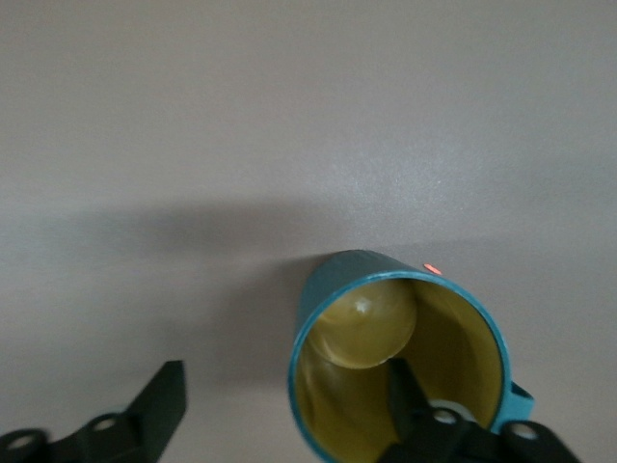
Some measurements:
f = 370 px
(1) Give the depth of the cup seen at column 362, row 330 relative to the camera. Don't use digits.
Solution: twenty-three centimetres
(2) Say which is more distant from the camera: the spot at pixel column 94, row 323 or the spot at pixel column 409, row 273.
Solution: the spot at pixel column 94, row 323
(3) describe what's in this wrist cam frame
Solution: A blue mug with a yellow inside sits tilted in view on a plain grey surface, with one black gripper finger reaching over its opening and another off to the left.
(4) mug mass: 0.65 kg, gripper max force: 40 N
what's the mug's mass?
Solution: The mug's mass is 0.65 kg.
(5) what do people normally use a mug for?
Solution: It's normally used for drinking, often hot drinks like coffee or tea.
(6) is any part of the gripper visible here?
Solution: Yes, its black fingers show at the bottom of the frame.
